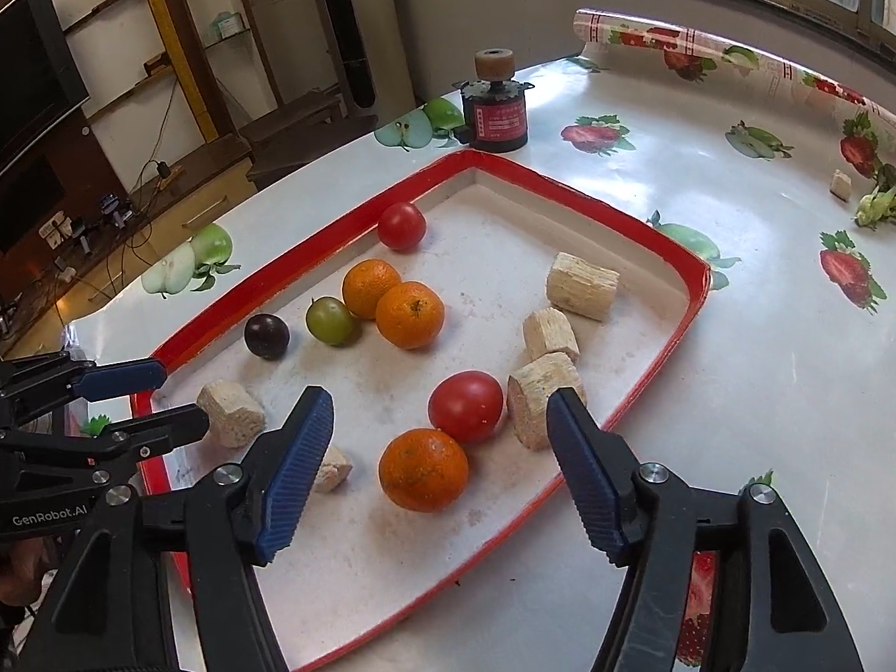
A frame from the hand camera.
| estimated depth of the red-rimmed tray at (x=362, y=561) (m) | 0.15 |
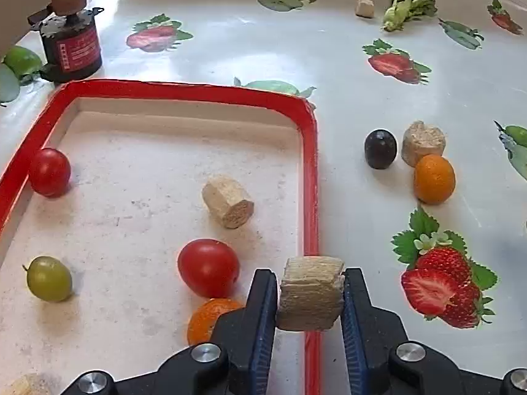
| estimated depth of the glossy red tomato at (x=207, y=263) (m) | 0.19 |
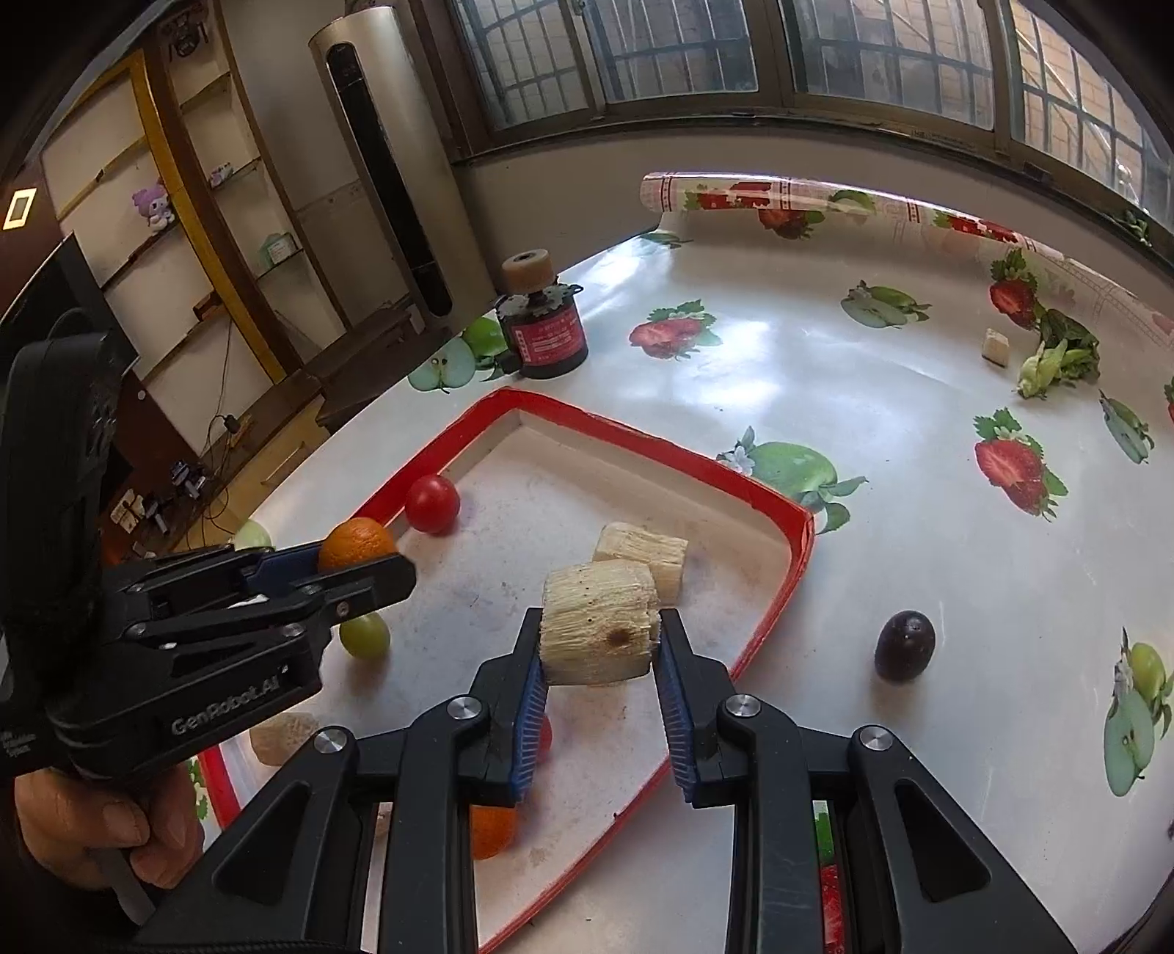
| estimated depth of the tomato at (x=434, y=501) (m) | 0.23 |
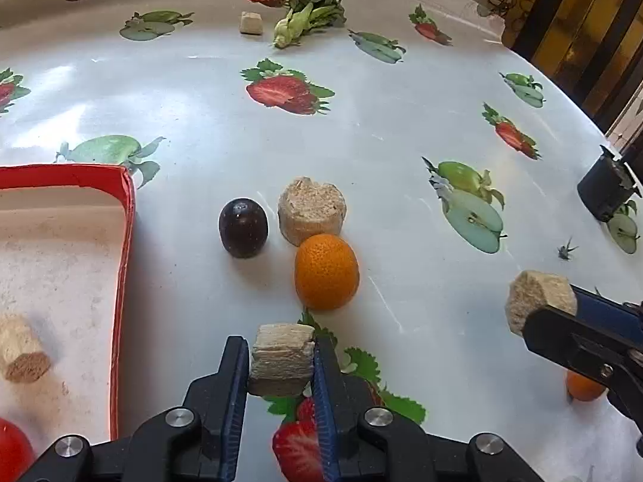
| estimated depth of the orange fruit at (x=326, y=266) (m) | 0.16 |
